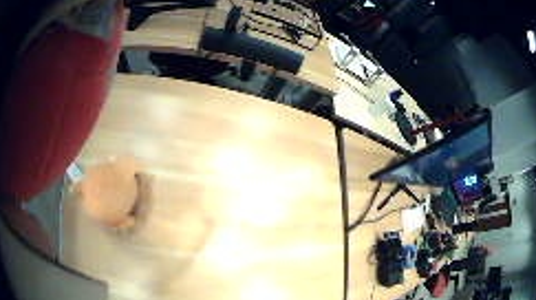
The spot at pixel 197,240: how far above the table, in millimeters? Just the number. 0
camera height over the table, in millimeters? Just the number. 384
